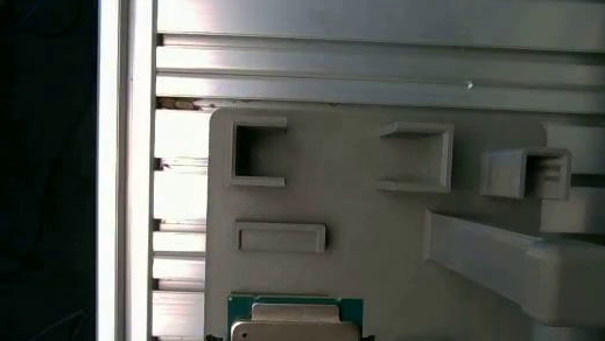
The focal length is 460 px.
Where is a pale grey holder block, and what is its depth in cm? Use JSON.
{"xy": [424, 143], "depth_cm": 28.7}
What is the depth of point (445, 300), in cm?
30.5
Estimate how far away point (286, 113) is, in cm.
29.5
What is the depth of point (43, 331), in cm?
115.6
